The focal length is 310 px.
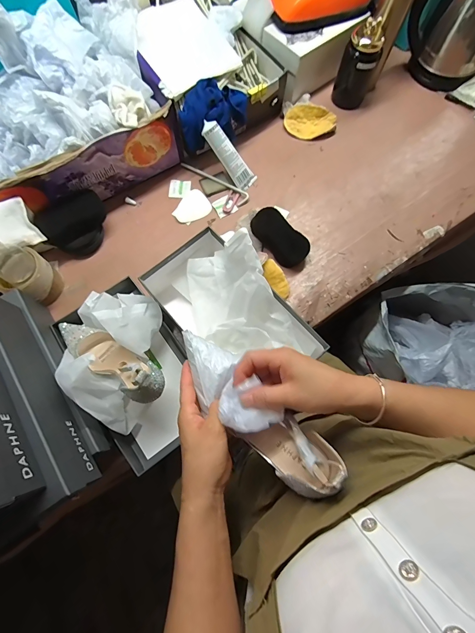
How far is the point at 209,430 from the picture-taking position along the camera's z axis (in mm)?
340

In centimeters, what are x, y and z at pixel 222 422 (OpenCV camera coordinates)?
(-1.6, 11.7, 34.0)

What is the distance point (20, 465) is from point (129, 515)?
3.666ft

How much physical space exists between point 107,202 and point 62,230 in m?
0.12

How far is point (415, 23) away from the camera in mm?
692

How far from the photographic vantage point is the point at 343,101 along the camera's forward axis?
28.95 inches

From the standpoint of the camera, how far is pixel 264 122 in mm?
722

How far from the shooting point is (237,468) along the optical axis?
18.84 inches

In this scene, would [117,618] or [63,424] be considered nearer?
[63,424]

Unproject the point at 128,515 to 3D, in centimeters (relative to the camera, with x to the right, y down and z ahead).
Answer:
(-42.8, 77.9, 121.1)

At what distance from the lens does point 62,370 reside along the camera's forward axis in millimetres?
418

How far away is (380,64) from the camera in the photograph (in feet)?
2.35

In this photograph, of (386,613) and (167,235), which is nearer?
(386,613)

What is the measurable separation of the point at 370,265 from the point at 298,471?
1.471ft

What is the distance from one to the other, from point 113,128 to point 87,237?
203 mm

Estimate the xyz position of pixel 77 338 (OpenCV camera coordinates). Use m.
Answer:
(-0.273, 0.037, 0.527)

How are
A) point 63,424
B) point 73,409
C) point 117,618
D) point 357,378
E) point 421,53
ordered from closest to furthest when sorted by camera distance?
point 357,378 < point 63,424 < point 73,409 < point 421,53 < point 117,618

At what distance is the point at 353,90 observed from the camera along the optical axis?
2.298 feet

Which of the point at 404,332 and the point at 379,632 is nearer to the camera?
the point at 379,632

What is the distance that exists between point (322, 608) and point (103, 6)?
0.94m

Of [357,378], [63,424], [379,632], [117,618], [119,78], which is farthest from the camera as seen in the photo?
[117,618]

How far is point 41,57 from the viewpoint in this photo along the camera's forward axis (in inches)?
21.56

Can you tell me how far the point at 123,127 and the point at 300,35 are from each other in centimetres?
44.2
